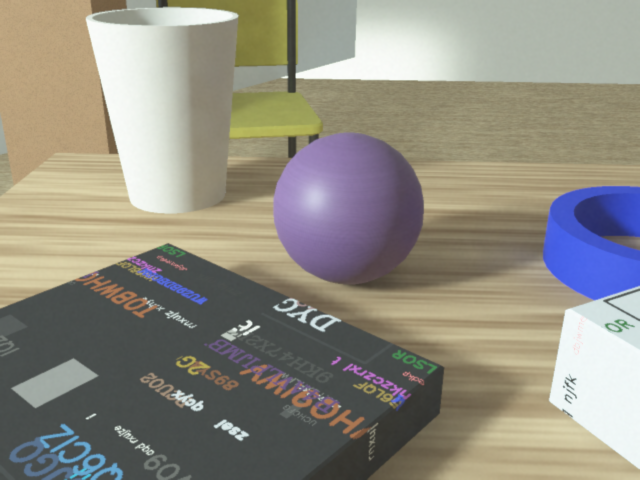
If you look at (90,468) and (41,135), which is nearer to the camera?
(90,468)

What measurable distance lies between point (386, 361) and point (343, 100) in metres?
3.955

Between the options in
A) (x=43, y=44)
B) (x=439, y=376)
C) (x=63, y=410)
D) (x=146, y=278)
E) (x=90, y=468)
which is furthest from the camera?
(x=43, y=44)

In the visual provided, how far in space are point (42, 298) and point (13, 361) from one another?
41 millimetres

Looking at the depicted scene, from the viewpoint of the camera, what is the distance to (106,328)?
0.789ft

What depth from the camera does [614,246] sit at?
0.297 m

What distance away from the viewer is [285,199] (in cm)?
28.8

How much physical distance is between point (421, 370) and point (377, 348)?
1.8cm

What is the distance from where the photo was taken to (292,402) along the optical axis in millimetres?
205

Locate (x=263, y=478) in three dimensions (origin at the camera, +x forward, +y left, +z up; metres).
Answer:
(0.177, 0.014, -0.061)

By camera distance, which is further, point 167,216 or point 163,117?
point 167,216

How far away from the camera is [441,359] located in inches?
10.27

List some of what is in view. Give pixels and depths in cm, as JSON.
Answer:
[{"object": "ball", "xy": [348, 208], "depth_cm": 27.4}]

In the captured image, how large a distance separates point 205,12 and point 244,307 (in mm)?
217

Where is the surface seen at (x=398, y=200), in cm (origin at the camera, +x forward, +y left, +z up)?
(28.1, -3.2, 1.6)

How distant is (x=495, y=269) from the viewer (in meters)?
0.329

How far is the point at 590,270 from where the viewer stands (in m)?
0.301

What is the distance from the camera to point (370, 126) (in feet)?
11.707
